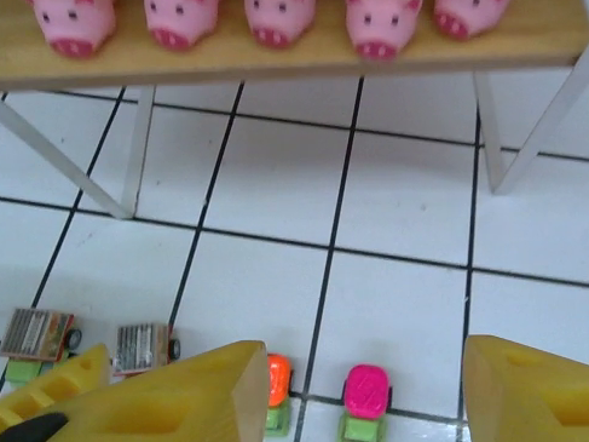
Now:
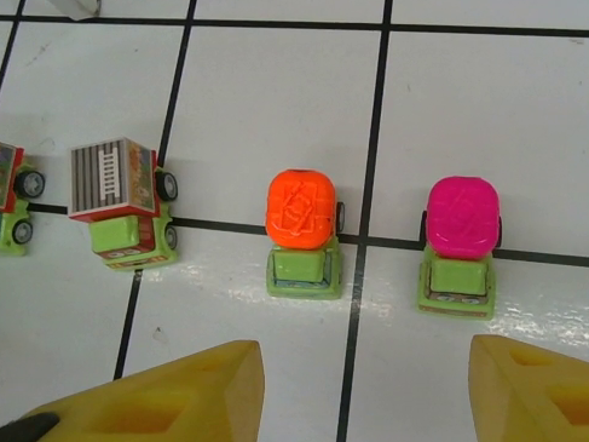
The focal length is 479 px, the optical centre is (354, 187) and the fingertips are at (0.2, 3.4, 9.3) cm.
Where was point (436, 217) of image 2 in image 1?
[350, 391]
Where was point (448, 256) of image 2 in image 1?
[356, 416]
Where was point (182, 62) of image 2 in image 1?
[191, 257]
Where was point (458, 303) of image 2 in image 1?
out of view
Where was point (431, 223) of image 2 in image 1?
[347, 394]
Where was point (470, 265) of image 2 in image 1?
[369, 423]
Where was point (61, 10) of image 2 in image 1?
[106, 209]
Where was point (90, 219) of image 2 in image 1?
[125, 376]
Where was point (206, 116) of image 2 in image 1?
[205, 299]
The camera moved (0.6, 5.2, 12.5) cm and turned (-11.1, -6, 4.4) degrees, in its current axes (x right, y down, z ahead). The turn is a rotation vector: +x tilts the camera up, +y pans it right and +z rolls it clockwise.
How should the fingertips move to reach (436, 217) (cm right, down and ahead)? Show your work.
In image 1: (350, 391)
Lens distortion: small
Without the rotation = (350, 391) rotated by (11.1, 6, -4.4) degrees = (411, 287)
Disparity in y = 287 - 217 = 70 px
Pixels from centre = 287 - 187 = 100 px
Depth = (focal length * move down - pixels from centre * move ahead) / disparity = (479 * 5.2 - 100 * 12.5) / 70 = (2490.8 - 1250) / 70 = 1240.8 / 70 = 17.7 cm
Right of the camera = (x - centre x) * depth / focal length = (436 - 354) * 17.7 / 479 = 3.0 cm
Down from the camera = (y - centre y) * depth / focal length = (217 - 187) * 17.7 / 479 = 1.1 cm
From the fingertips = (right, down, depth) - fingertips = (3.0, 1.1, 17.7) - (0.2, 3.4, 9.3) = (2.8, -2.3, 8.4) cm
Between the fingers? no
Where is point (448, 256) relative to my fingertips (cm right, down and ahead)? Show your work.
In image 1: (356, 416)
Lens distortion: too large to triangulate
Estimated depth: about 16.8 cm
Right of the camera = (x - centre x) * depth / focal length = (448 - 354) * 16.8 / 479 = 3.3 cm
Down from the camera = (y - centre y) * depth / focal length = (256 - 187) * 16.8 / 479 = 2.4 cm
From the fingertips = (right, down, depth) - fingertips = (3.3, 2.4, 16.8) - (0.2, 3.4, 9.3) = (3.1, -1.0, 7.5) cm
Between the fingers? no
